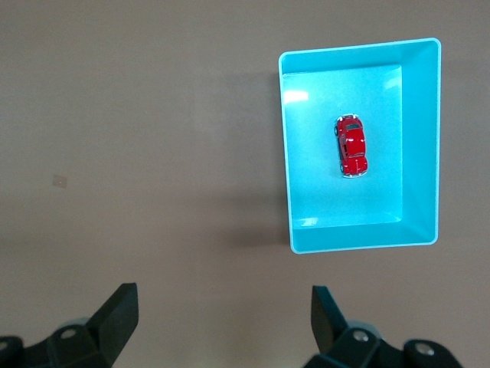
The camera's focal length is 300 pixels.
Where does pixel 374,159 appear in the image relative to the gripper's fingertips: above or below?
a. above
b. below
a.

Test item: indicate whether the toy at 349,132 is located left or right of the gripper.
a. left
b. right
b.

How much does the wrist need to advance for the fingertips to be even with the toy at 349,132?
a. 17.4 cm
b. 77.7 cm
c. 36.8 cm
c.

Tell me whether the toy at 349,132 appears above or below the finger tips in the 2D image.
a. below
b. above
b.

